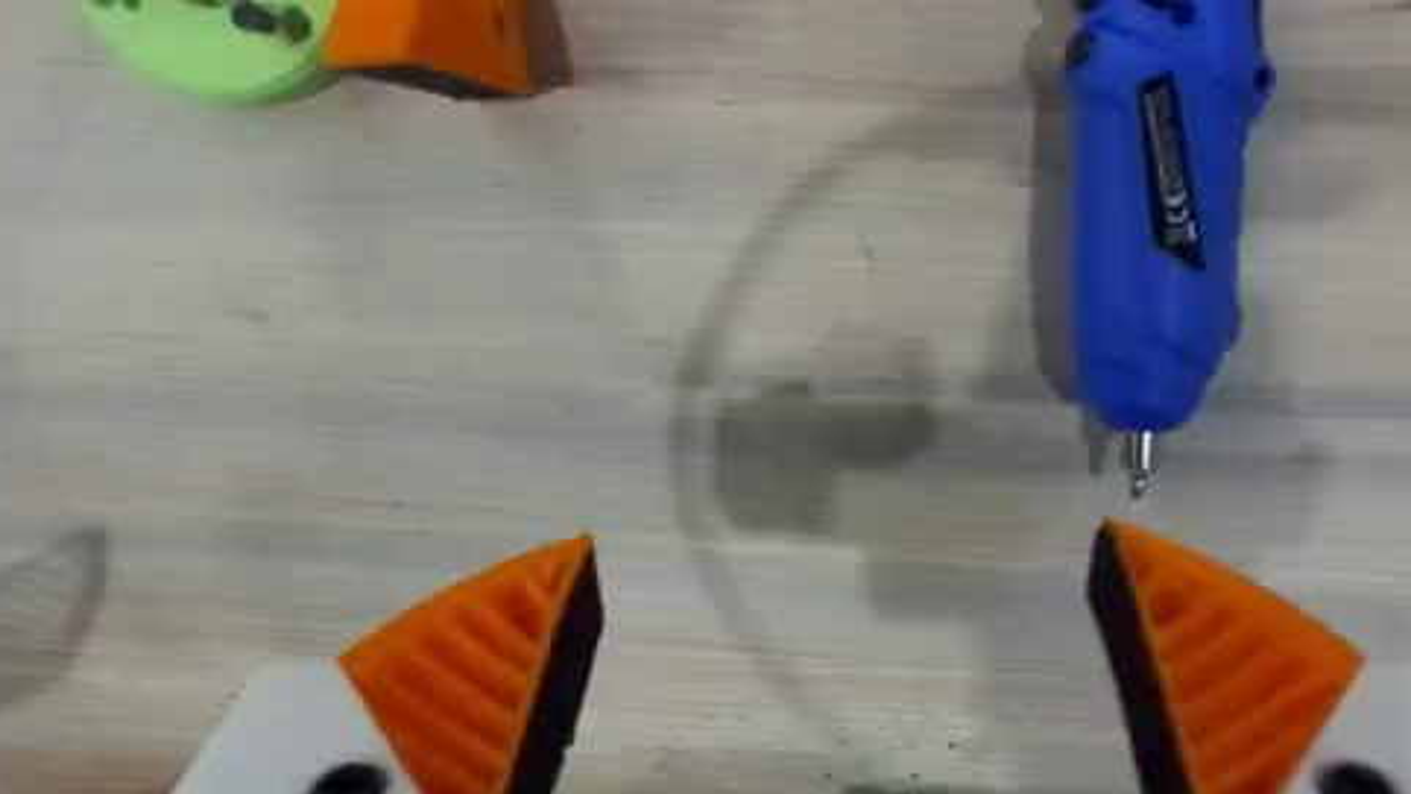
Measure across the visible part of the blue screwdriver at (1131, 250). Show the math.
Real size ≈ 4.4 cm
Edges: (1072, 250), (1236, 250)
Size in pixels = 1236 − 1072 = 164 px
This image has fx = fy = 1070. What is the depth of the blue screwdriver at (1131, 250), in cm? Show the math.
Distance = focal length × real size ÷ size in pixels = 1070 × 4.4 ÷ 164 = 28.7 cm
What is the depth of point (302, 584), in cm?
37.9
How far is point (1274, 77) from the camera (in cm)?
29.3
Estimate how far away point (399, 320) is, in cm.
35.1
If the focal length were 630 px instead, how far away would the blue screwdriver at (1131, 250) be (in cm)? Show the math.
Distance = focal length × real size ÷ size in pixels = 630 × 4.4 ÷ 164 = 16.9 cm
